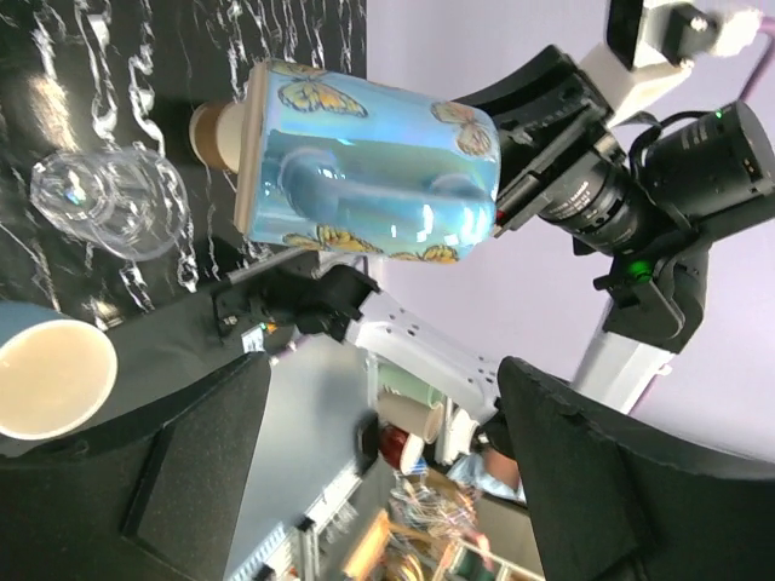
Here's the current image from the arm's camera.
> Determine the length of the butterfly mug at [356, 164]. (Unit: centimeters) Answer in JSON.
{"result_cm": 11}
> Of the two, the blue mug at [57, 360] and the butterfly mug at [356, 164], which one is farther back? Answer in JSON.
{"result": "blue mug"}
